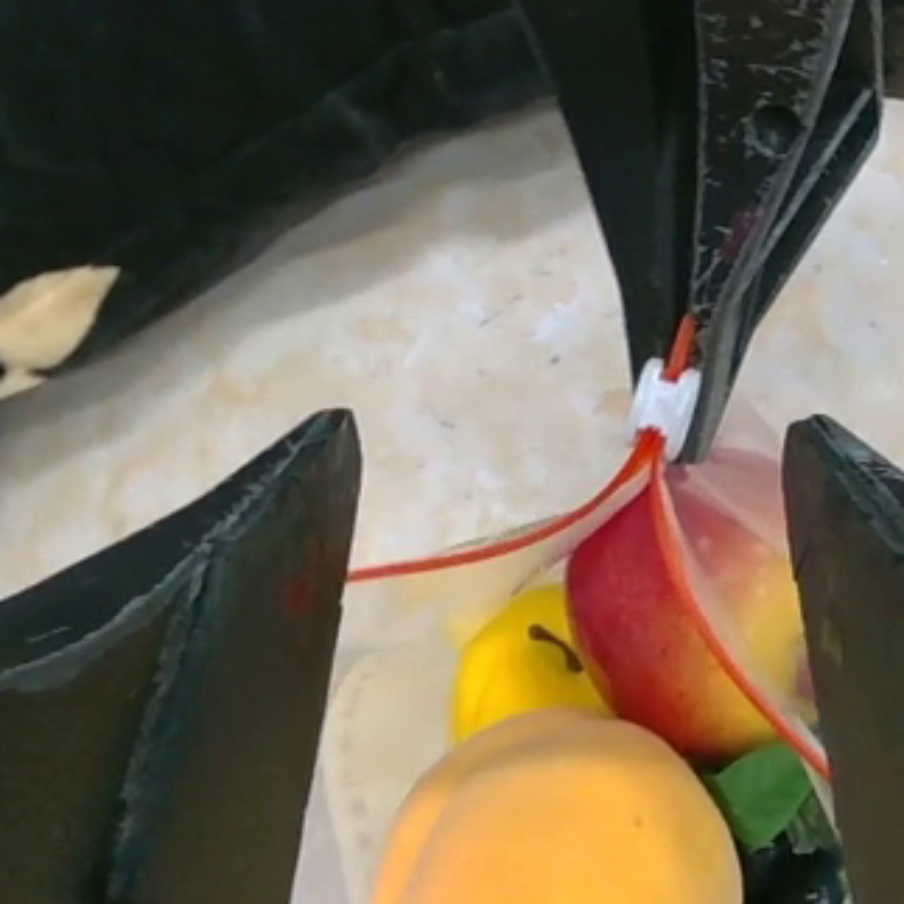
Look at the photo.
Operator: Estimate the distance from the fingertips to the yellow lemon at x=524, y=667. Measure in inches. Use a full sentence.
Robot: Measured at the fingertips, my distance to the yellow lemon at x=524, y=667 is 7.4in.
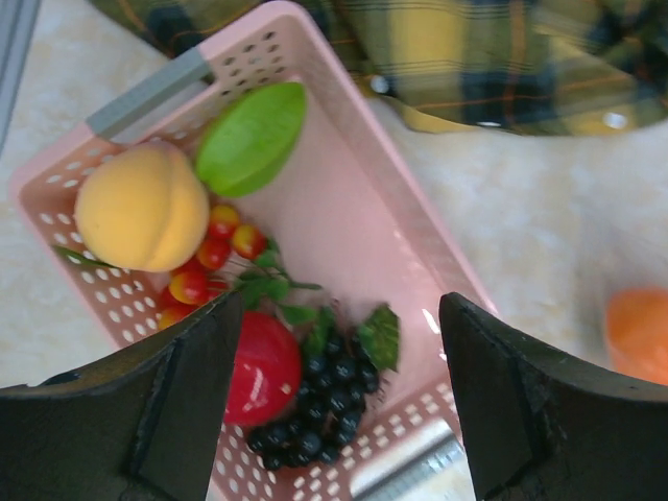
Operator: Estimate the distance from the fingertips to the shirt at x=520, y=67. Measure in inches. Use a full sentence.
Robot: Measured at the fingertips, my distance to the shirt at x=520, y=67 is 10.0in.
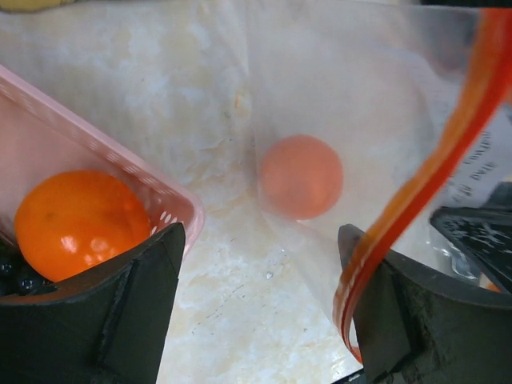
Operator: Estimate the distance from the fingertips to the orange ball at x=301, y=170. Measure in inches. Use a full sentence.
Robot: Measured at the fingertips, my distance to the orange ball at x=301, y=170 is 8.3in.
